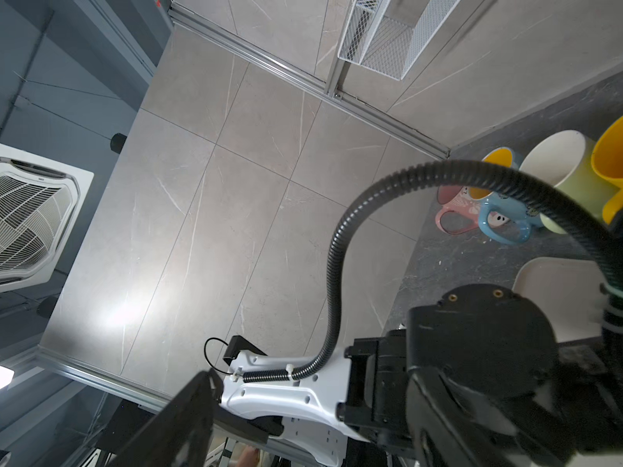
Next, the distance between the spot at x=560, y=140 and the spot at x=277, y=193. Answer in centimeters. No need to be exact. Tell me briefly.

Just about 66 centimetres.

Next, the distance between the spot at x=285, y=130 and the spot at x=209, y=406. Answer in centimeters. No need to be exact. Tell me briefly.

Just about 84 centimetres.

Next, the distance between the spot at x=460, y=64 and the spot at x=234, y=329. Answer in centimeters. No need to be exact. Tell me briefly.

Just about 87 centimetres.

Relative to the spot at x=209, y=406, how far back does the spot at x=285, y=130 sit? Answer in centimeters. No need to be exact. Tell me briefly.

75 centimetres behind.

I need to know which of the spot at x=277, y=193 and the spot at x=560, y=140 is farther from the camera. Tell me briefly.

The farther one is the spot at x=277, y=193.

